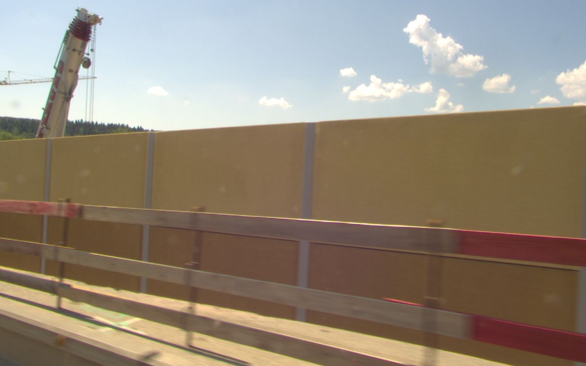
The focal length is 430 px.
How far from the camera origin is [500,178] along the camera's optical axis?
739 cm

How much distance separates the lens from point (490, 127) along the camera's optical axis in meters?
7.46

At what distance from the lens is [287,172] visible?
9.54 meters

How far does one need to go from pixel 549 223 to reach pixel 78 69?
23.8m

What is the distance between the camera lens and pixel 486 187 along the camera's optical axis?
749 cm

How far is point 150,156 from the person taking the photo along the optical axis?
11826 mm

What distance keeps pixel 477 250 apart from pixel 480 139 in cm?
183

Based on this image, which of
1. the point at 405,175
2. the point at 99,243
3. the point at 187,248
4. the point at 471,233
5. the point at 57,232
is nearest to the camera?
the point at 471,233

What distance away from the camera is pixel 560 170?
22.8 feet

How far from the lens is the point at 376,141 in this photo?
8464 mm

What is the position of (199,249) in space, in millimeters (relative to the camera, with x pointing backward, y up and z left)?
(-10868, -1599, 2368)

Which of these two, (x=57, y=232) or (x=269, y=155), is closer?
(x=269, y=155)

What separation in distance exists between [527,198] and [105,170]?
36.2ft

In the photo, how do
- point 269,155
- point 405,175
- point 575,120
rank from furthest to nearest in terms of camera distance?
point 269,155
point 405,175
point 575,120

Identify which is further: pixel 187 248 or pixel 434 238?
pixel 187 248

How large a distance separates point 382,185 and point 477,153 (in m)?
1.78

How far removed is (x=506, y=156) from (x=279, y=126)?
460 cm

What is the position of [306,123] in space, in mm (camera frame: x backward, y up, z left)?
(-9297, 1245, -285)

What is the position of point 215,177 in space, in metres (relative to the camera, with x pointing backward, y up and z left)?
(-10.60, 0.12, 1.92)

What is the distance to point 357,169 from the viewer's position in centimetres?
869

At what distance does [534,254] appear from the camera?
7.13 meters

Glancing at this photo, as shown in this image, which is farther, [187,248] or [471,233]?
[187,248]

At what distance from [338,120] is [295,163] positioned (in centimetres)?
135
